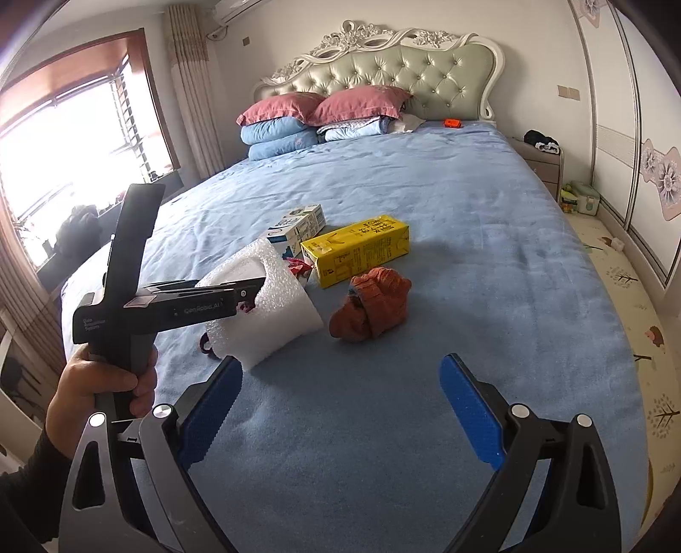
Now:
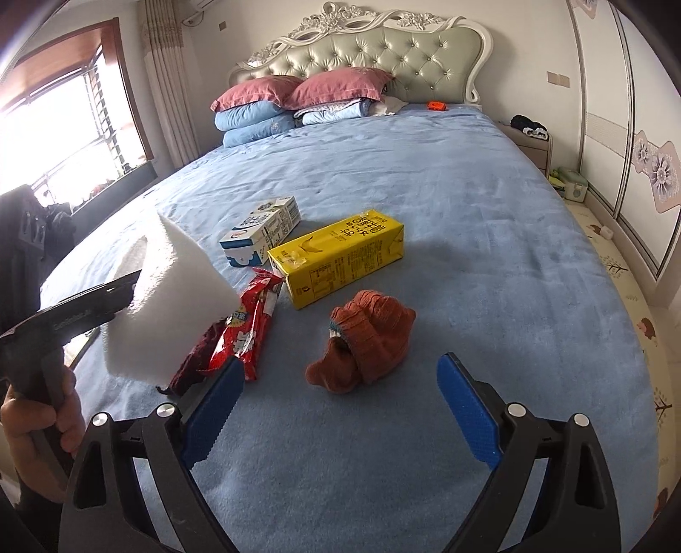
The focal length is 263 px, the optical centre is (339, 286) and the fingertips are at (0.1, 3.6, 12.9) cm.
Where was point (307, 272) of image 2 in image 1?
[331, 257]
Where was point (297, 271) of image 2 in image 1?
[324, 256]
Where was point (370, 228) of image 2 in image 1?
[381, 228]
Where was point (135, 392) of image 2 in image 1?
[177, 355]
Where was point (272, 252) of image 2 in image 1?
[304, 243]
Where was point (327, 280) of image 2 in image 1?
[347, 266]
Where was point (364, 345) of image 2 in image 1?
[372, 300]
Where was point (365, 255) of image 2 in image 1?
[377, 248]
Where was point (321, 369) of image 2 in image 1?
[340, 316]
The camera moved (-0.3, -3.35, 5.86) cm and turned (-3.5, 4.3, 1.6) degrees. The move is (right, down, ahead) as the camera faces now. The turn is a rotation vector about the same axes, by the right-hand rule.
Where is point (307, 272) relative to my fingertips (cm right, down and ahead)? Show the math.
Match in image 1: (331, 257)
Lens distortion: small
Corrected for the turn = (331, 257) rotated by (3.5, -4.3, -1.6) degrees = (310, 241)
Disparity in y = 241 - 272 = -31 px
Pixels from centre = 241 - 286 = -45 px
Depth = (focal length × move down - pixels from centre × move ahead) / disparity = (263 × (-3.35) - (-45) × 5.86) / (-31) = (-881.05 - (-263.7)) / (-31) = -617.35 / (-31) = 19.9 cm
Right of the camera = (x - centre x) × depth / focal length = (307 - 339) × 19.9 / 263 = -2.4 cm
Down from the camera = (y - centre y) × depth / focal length = (272 - 286) × 19.9 / 263 = -1.1 cm
From the fingertips = (right, down, depth) - fingertips = (-2.4, -1.1, 19.9) - (0.1, 3.6, 12.9) = (-2.5, -4.7, 7.0) cm
If I closed now, would that point be between the fingertips? no
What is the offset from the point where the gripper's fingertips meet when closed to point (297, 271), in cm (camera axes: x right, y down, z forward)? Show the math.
Match in image 1: (324, 256)
Lens distortion: small
Corrected for the turn = (324, 256) rotated by (3.5, -4.3, -1.6) degrees = (303, 240)
Disparity in y = 240 - 271 = -31 px
Pixels from centre = 240 - 286 = -46 px
Depth = (focal length × move down - pixels from centre × move ahead) / disparity = (263 × (-3.35) - (-46) × 5.86) / (-31) = (-881.05 - (-269.56)) / (-31) = -611.49 / (-31) = 19.7 cm
Right of the camera = (x - centre x) × depth / focal length = (297 - 339) × 19.7 / 263 = -3.1 cm
Down from the camera = (y - centre y) × depth / focal length = (271 - 286) × 19.7 / 263 = -1.1 cm
From the fingertips = (right, down, depth) - fingertips = (-3.1, -1.1, 19.7) - (0.1, 3.6, 12.9) = (-3.2, -4.7, 6.8) cm
If I closed now, would that point be between the fingertips? no
